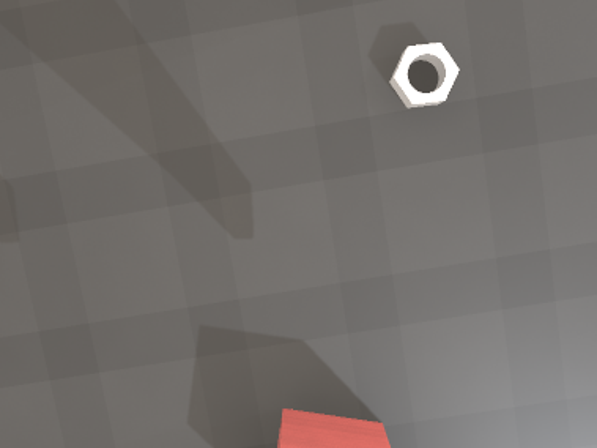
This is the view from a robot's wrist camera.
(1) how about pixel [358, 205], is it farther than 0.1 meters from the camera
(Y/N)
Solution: Y
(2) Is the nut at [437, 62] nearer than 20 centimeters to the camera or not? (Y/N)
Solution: Y
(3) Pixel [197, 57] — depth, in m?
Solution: 0.172
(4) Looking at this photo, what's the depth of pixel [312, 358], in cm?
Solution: 17.9
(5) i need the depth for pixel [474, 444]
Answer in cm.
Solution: 18.1
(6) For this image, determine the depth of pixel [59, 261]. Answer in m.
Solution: 0.177
